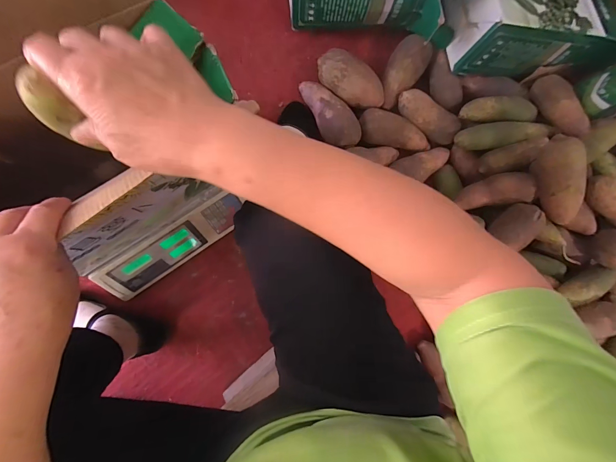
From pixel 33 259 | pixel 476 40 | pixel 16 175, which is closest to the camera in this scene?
pixel 33 259

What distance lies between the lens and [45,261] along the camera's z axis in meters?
0.214

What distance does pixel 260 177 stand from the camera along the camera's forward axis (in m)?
0.185

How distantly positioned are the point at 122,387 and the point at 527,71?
112.4 cm

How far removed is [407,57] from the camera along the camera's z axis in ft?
2.253

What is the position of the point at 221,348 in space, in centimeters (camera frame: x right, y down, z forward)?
(-19.2, 26.0, 68.1)

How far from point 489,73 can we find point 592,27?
0.613ft

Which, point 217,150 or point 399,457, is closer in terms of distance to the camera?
point 217,150

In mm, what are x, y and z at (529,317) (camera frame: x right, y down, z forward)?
(115, 45, 159)

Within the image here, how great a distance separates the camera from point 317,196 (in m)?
0.189

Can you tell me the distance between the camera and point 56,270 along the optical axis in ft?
0.735

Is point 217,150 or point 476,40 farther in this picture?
point 476,40

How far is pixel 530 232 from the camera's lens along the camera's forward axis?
0.621 metres

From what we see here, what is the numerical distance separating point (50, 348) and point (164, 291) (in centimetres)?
45.7

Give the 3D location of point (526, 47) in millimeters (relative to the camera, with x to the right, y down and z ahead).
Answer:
(450, -377, 632)

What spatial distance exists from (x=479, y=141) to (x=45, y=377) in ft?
2.540

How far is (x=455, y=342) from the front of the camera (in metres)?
0.182

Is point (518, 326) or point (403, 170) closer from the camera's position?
point (518, 326)

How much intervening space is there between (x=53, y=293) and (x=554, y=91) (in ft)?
2.974

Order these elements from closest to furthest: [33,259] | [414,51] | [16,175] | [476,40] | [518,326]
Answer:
[518,326]
[33,259]
[16,175]
[476,40]
[414,51]

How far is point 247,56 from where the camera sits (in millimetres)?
706

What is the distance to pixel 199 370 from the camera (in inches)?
26.54

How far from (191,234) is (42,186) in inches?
9.79
